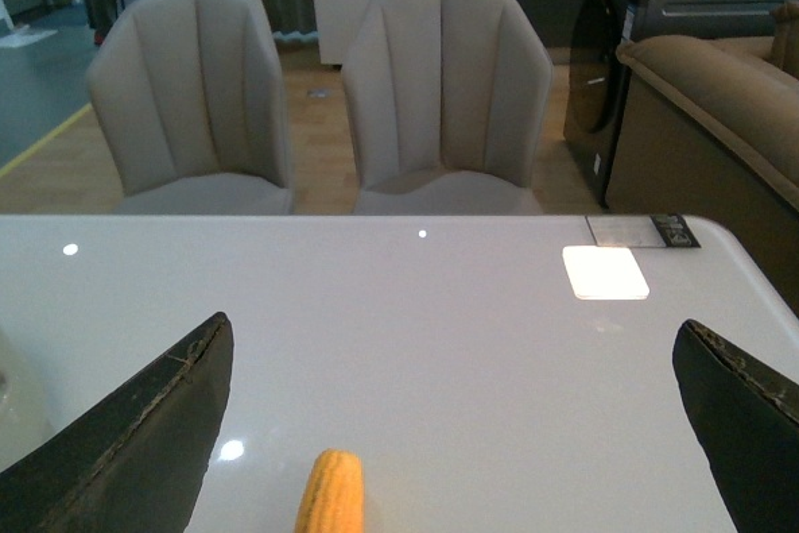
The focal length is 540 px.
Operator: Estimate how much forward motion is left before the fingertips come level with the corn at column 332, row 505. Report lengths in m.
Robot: 0.138 m in the pointing direction.
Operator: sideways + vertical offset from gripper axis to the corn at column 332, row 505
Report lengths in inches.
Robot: Shift 2.4 in to the left and 11.0 in down.
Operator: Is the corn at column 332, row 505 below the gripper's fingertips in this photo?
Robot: Yes.
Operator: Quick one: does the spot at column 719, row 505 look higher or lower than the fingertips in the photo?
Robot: In the photo, the spot at column 719, row 505 appears lower than the fingertips.
